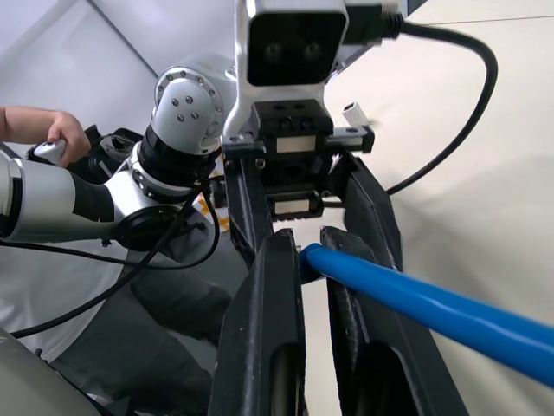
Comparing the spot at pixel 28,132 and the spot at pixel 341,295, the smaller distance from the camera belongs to the spot at pixel 341,295.
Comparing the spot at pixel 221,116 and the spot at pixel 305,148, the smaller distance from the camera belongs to the spot at pixel 305,148.
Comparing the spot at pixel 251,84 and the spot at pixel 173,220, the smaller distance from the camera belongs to the spot at pixel 251,84.
